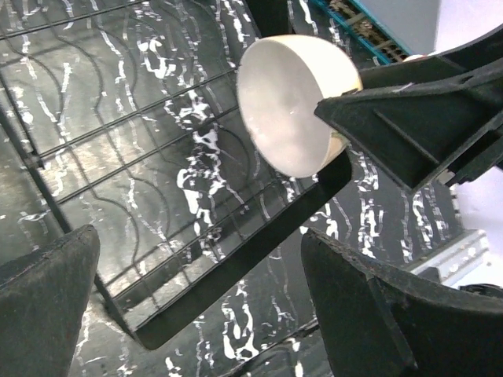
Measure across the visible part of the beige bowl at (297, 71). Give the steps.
True size ≈ 11.3 cm
Edges: (276, 169), (311, 36)
Apparent size = √((311 - 276)² + (169 - 36)²) = 138 px
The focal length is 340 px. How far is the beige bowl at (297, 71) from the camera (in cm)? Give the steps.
Distance from the camera = focal length · true size / apparent size = 340 · 11.3 / 138 = 27.8 cm
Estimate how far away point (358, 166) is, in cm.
48.9
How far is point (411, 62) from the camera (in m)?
0.246
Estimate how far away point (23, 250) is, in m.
0.266
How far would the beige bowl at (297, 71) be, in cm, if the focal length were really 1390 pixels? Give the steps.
Distance from the camera = focal length · true size / apparent size = 1390 · 11.3 / 138 = 113.8 cm
